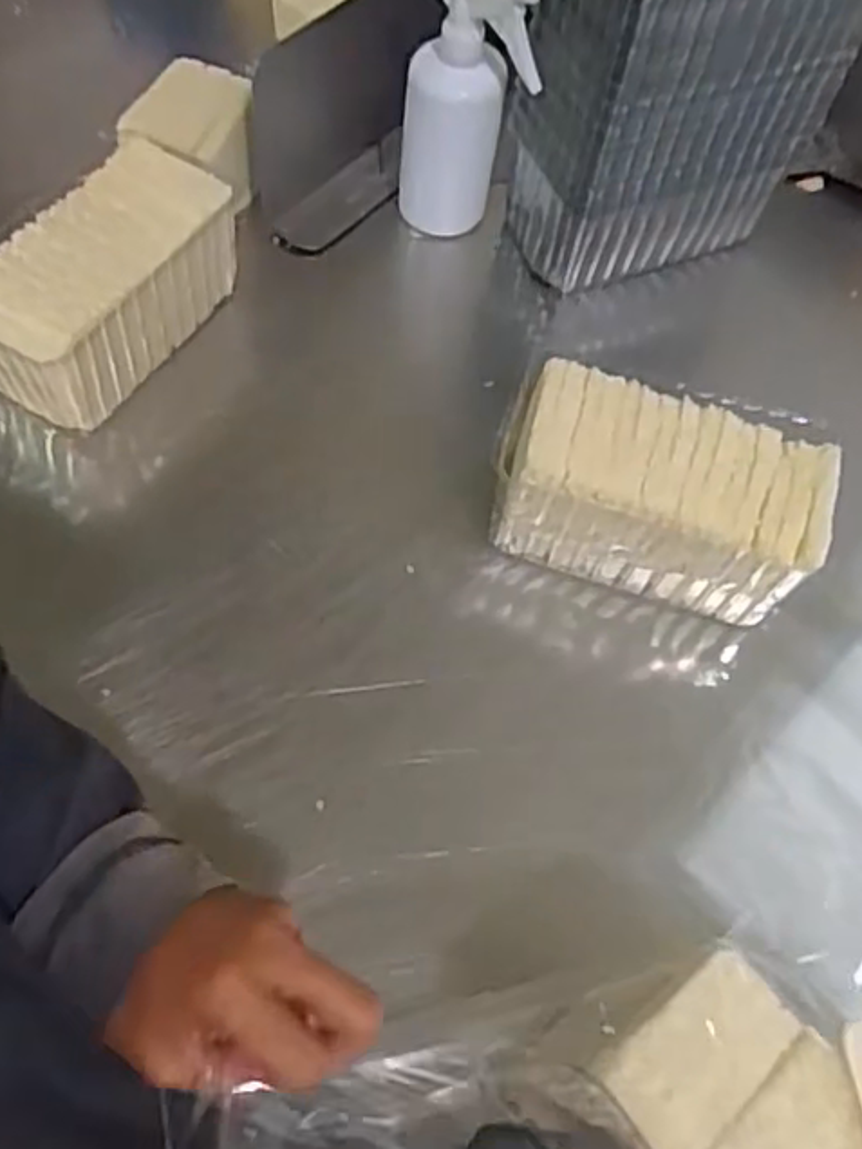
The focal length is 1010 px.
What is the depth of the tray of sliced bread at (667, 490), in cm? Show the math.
Edge pixels: (502, 446), (831, 547)
Real size ≈ 22.8 cm
Size in pixels = √((831 − 502)² + (547 − 446)²) = 344 px
Distance from the camera = focal length × real size ÷ size in pixels = 1010 × 22.8 ÷ 344 = 66.9 cm
